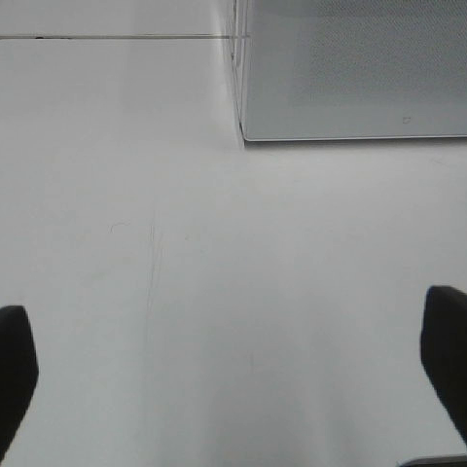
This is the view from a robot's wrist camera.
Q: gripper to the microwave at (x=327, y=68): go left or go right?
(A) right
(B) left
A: (A)
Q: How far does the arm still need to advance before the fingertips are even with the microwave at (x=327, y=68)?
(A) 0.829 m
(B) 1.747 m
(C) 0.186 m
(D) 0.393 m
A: (D)
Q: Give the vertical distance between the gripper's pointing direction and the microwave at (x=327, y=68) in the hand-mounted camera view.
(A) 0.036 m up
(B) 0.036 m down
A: (A)
